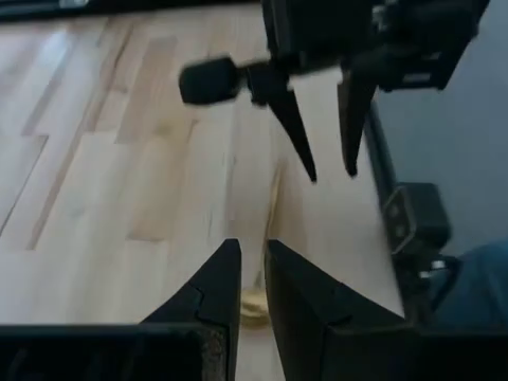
how far up or down should you move the gripper, in its own frame, to line up on the bowl at pixel (252, 307)?
=> down: 11.2 centimeters
How far does the TCP still need to travel forward to reach the level of the bowl at pixel (252, 307)?
=> approx. 11.6 centimeters
